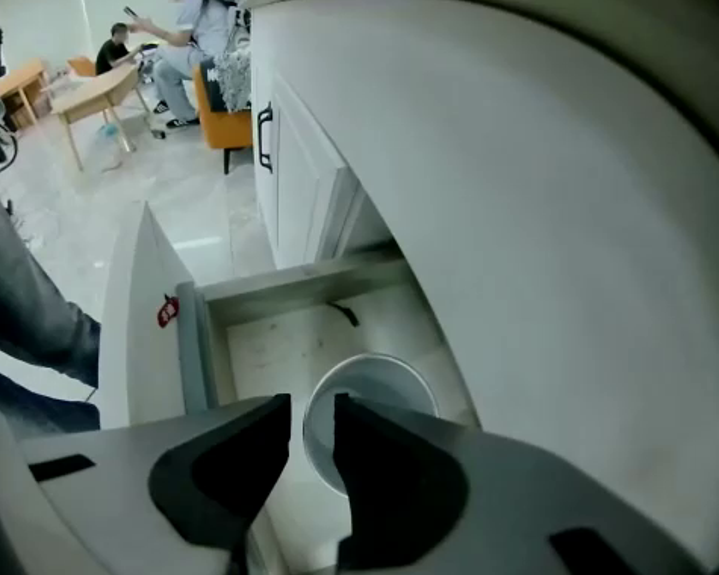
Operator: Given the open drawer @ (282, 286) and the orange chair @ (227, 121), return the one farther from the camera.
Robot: The orange chair is farther.
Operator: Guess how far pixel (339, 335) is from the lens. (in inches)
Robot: I'd say 8.5 in.
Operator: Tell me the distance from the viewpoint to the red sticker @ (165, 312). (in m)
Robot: About 0.096 m from the camera.
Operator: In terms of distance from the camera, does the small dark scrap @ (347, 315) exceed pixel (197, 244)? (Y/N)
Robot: N
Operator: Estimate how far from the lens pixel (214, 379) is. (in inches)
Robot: Around 4.6 in.
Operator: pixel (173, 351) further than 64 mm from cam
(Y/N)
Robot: Y
